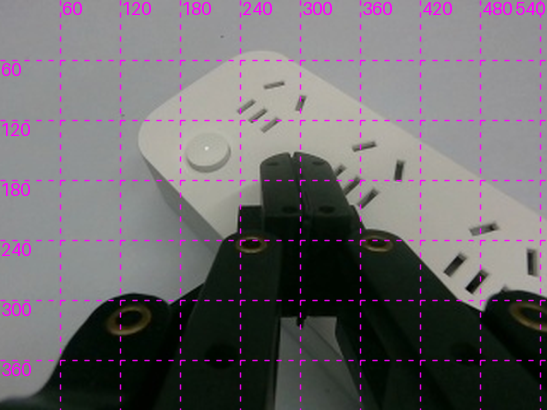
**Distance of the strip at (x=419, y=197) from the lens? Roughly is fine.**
Approximately 0.11 m

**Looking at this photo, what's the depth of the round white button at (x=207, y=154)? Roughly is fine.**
Approximately 0.12 m

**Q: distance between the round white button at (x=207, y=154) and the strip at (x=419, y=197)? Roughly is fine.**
Approximately 0.07 m

